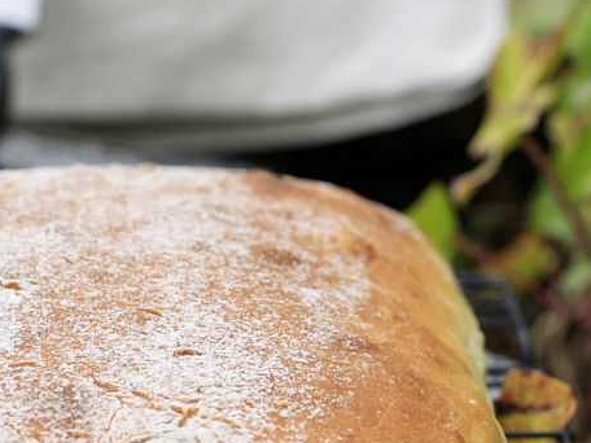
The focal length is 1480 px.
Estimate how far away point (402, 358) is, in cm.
54.5
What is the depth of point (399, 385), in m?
0.534
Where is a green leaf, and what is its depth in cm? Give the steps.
Location: (436, 218)
Opposite edges: (428, 185), (450, 261)
Size in pixels = sqrt((450 - 428)^2 + (261 - 185)^2) = 79 px
Actual size ≈ 4.0 cm
Distance = focal length * actual size / size in pixels = 1480 * 4.0 / 79 = 74.9 cm
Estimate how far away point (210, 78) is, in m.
0.923
